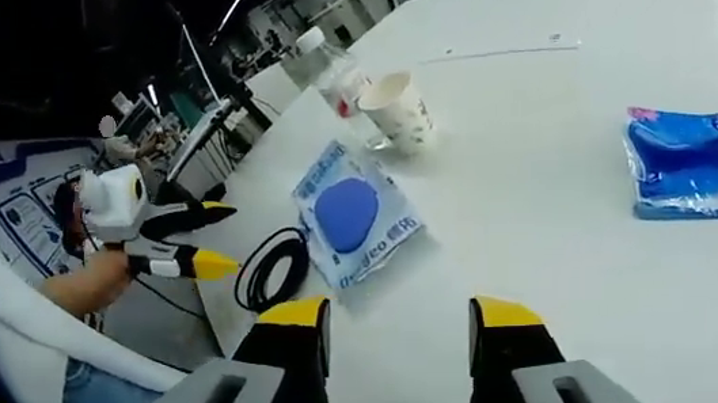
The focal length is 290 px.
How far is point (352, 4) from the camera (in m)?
3.719
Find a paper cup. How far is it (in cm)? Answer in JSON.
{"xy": [392, 102], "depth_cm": 27.6}
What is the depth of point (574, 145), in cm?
22.3
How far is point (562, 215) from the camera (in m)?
0.191
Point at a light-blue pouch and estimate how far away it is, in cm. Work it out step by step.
Position in the image: (356, 215)
Endpoints: (309, 248), (386, 175)
Apparent size = √((386 − 309)² + (248 − 175)²) = 106 px
Real size ≈ 11.8 cm
Distance from the camera = focal length × real size / apparent size = 290 × 11.8 / 106 = 32.3 cm
